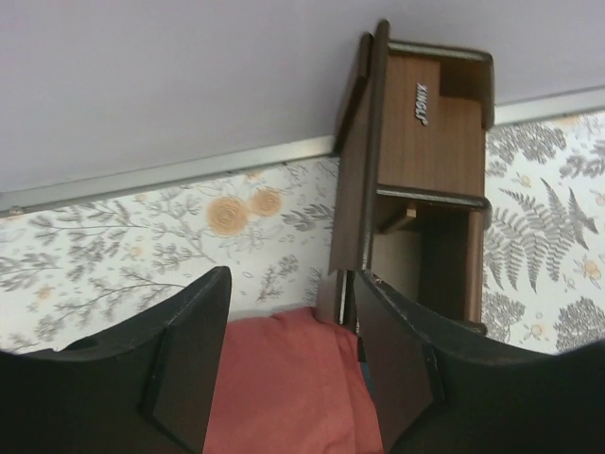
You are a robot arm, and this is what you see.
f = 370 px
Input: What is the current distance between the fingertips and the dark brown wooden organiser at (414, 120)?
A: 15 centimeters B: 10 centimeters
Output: A: 15 centimeters
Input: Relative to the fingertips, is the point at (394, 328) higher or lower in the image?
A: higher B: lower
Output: B: lower
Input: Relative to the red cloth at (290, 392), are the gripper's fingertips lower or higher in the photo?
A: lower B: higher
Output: B: higher
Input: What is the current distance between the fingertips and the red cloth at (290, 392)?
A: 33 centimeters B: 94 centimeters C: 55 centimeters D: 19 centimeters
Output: D: 19 centimeters
